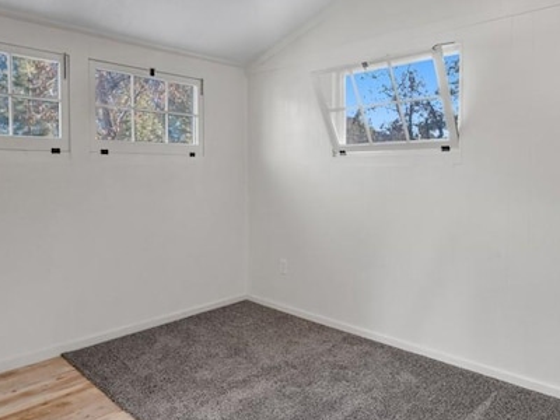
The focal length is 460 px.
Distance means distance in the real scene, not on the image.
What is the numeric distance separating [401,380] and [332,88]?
197cm

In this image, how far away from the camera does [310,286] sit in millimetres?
3473

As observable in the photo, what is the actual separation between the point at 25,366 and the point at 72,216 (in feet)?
3.03

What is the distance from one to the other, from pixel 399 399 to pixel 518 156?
54.5 inches

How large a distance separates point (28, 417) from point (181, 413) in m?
0.72

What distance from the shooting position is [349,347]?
2.92 meters

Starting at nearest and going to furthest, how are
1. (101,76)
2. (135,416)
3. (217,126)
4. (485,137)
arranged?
(135,416), (485,137), (101,76), (217,126)

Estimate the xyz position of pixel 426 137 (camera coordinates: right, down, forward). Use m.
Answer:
(0.88, -0.43, 2.77)

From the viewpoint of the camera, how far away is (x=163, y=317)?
336cm

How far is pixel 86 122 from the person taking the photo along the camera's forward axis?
2891 mm

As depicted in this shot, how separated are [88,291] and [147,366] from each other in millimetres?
678

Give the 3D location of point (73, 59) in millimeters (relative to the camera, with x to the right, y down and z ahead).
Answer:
(-1277, -928, 2829)

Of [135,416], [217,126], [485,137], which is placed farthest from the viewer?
[217,126]

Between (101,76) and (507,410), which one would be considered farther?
(101,76)

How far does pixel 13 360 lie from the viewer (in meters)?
2.61

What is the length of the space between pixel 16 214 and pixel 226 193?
159cm

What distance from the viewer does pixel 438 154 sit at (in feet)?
8.87

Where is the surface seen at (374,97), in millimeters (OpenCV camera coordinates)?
(612, -728, 2987)

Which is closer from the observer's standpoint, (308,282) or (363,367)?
(363,367)

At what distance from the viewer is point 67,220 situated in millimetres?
2830

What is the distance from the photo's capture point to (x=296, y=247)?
355 cm

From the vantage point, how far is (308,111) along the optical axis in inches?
133

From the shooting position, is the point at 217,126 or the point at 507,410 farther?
the point at 217,126
